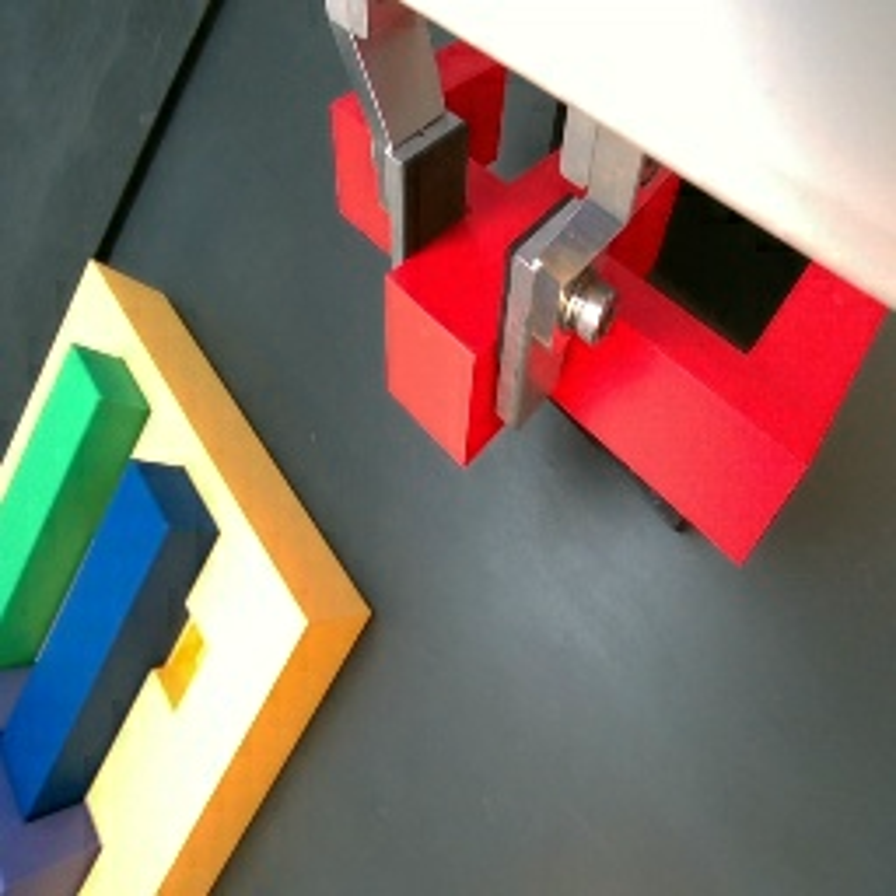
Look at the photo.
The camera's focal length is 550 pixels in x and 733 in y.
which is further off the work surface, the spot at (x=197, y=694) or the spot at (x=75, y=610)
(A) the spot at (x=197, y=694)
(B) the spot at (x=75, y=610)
(B) the spot at (x=75, y=610)
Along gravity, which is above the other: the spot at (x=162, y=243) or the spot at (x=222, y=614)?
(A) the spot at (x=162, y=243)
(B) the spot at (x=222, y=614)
(B) the spot at (x=222, y=614)
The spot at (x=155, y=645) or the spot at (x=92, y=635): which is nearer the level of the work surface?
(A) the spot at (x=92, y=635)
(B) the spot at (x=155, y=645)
(B) the spot at (x=155, y=645)
